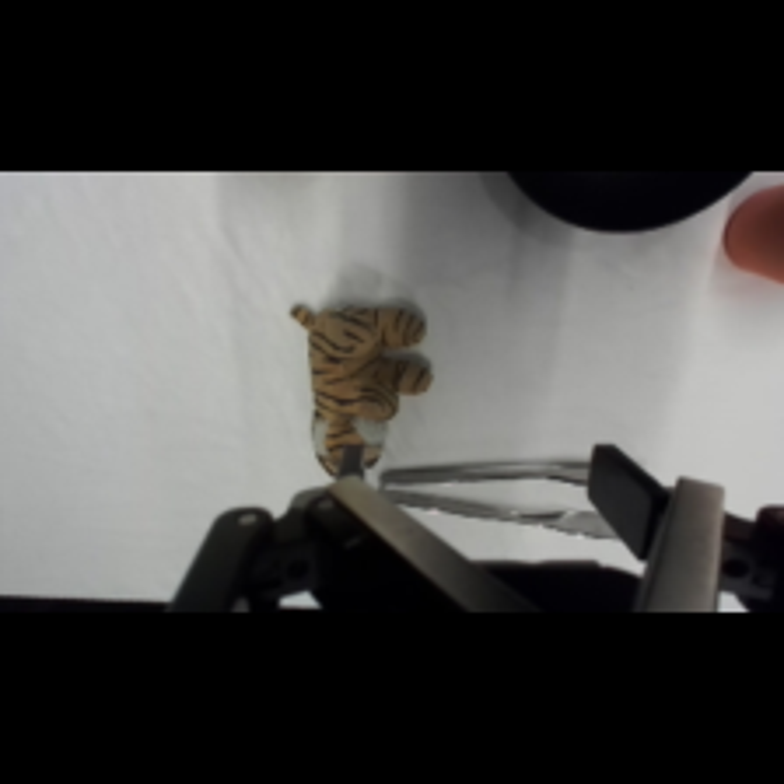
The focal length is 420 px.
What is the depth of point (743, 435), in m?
0.37
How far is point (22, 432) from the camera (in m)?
0.40
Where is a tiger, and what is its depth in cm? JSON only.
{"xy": [358, 390], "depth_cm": 30.8}
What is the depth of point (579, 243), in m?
0.32
